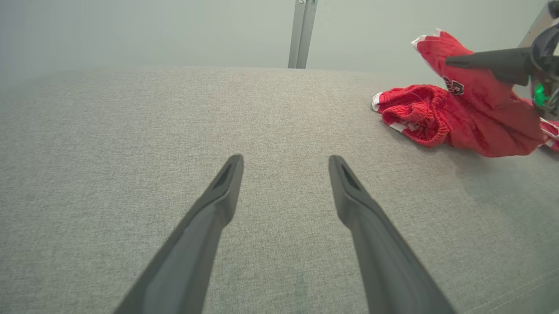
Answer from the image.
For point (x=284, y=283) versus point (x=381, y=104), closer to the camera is point (x=284, y=283).
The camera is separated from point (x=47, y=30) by 51.7 cm.
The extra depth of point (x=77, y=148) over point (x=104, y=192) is 3.0 cm.
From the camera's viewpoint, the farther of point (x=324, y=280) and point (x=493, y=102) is point (x=493, y=102).
